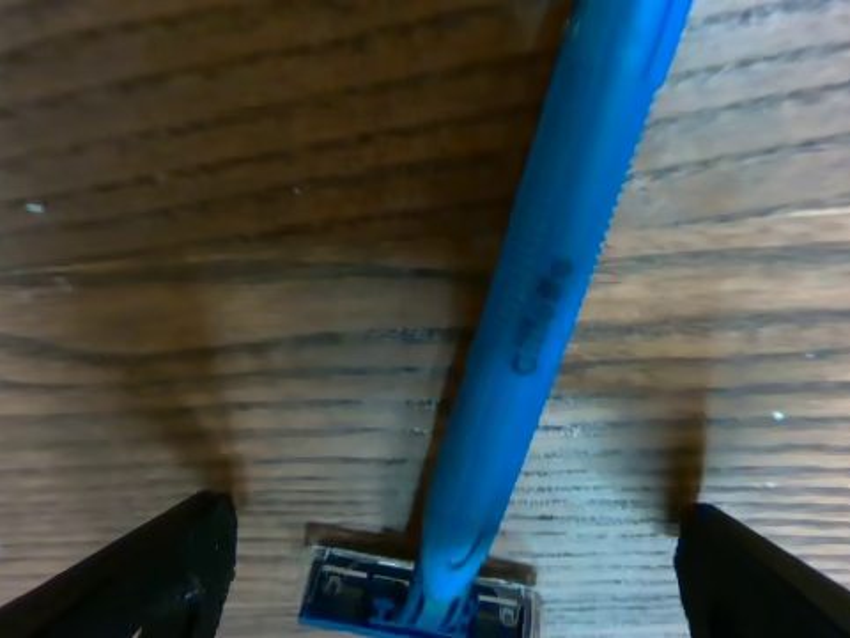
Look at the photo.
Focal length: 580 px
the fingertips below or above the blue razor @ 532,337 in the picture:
below
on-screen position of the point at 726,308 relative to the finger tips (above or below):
above
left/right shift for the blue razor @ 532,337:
11 millimeters to the right
